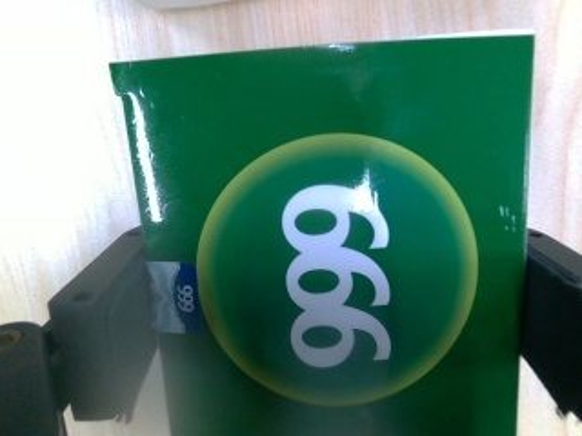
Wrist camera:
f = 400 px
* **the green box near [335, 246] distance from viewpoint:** 7 cm
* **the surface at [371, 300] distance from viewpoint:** 7 cm
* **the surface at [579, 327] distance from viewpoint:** 7 cm
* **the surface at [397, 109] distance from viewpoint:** 7 cm
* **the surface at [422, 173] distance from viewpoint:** 7 cm
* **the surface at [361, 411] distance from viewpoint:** 8 cm
